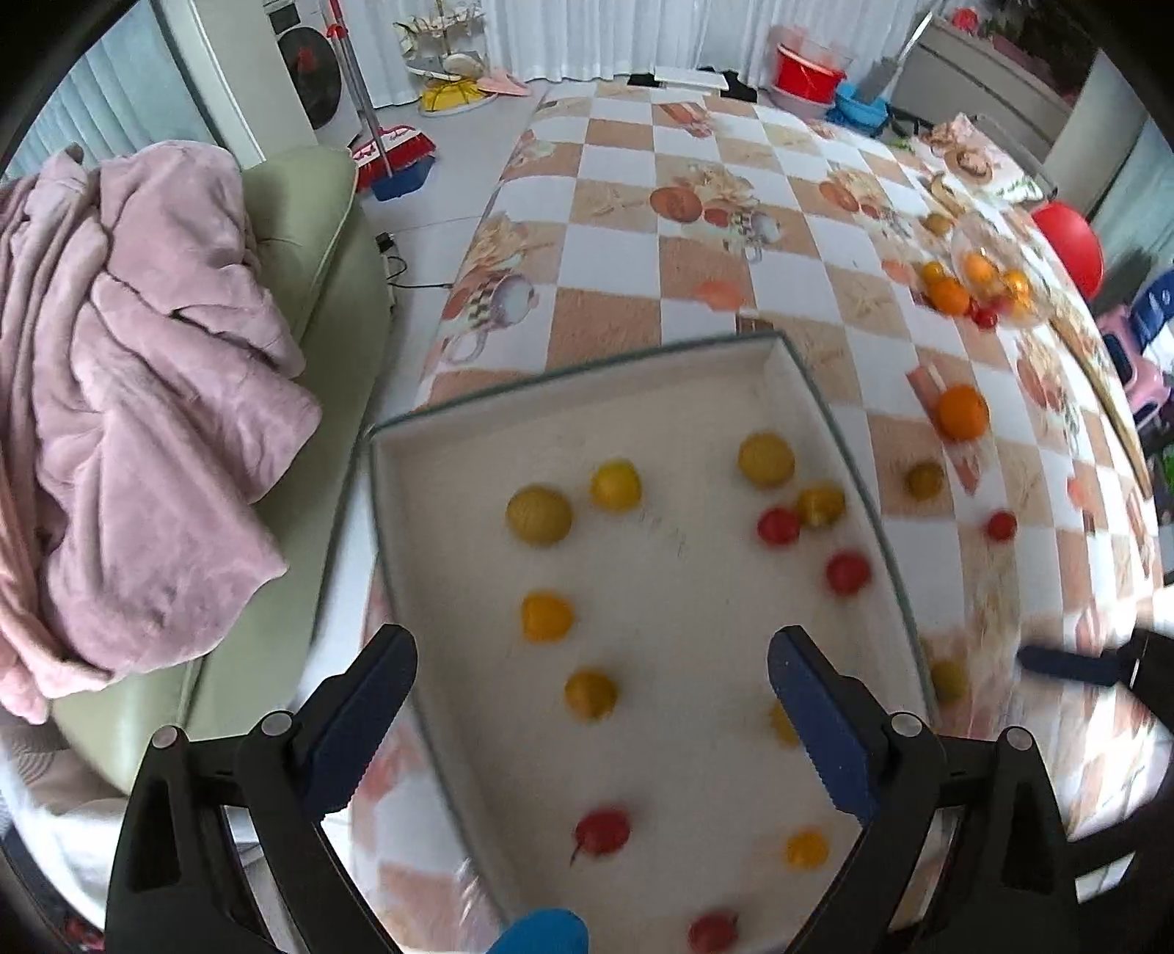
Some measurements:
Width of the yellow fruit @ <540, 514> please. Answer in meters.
0.027
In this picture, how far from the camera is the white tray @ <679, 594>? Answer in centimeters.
19.3
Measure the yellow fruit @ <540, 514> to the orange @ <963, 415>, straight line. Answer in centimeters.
25.1
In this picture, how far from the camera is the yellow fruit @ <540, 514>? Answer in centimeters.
18.4
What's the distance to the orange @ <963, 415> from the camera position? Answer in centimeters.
20.1
